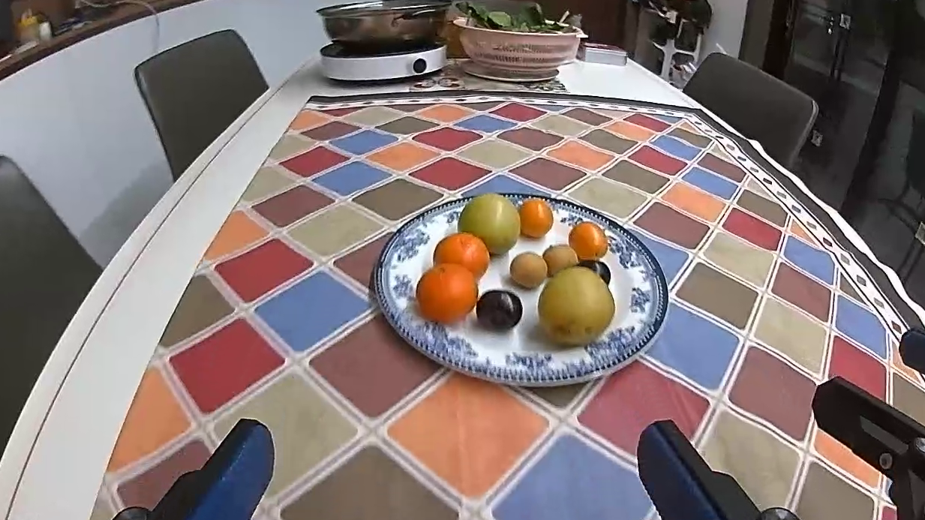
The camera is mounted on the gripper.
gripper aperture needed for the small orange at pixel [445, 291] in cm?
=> Roughly 4.0 cm
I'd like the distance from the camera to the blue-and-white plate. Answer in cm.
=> Roughly 28.2 cm
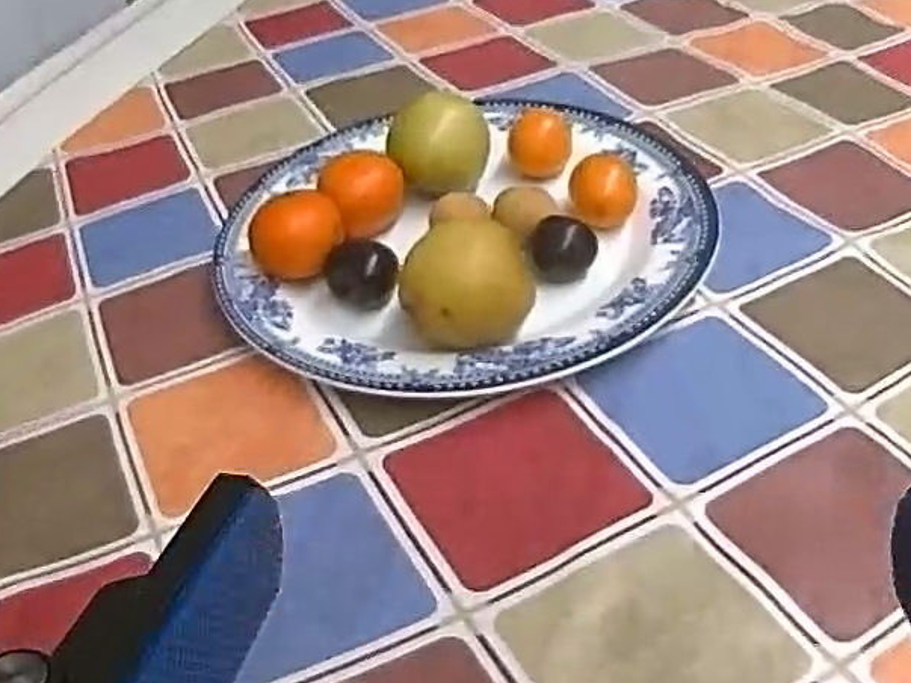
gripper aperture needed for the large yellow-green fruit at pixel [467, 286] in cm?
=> Roughly 5.0 cm
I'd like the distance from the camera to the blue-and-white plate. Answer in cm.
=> Roughly 38.3 cm
